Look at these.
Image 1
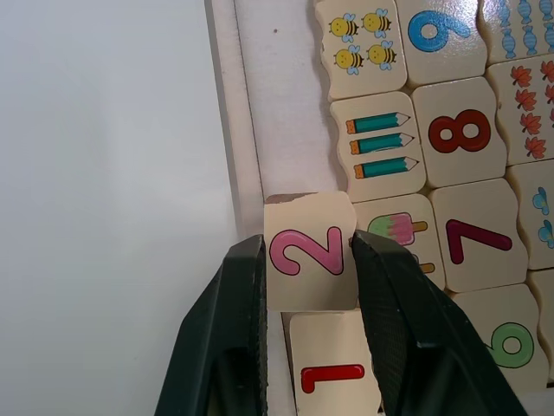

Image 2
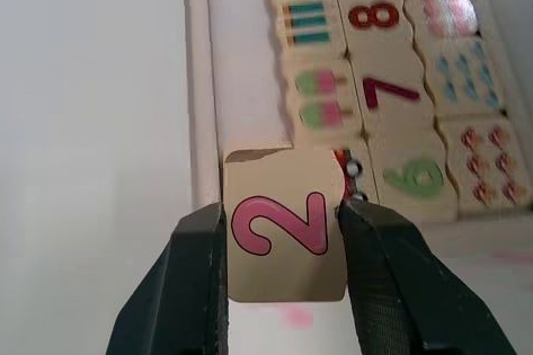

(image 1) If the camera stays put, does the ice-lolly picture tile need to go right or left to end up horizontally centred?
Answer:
left
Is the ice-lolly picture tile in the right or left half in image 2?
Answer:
right
